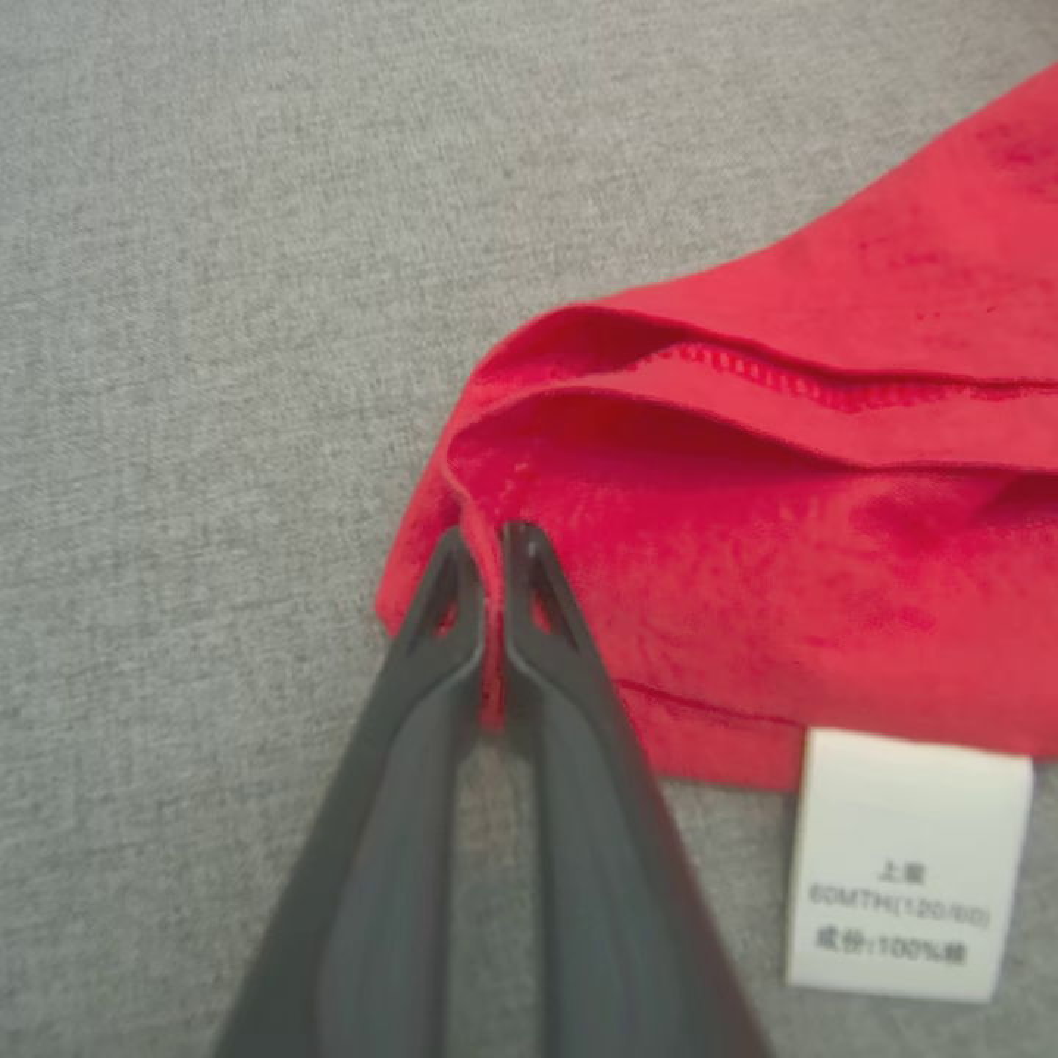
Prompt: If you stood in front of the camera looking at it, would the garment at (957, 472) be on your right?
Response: no

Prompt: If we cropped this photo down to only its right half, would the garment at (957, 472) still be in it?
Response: yes

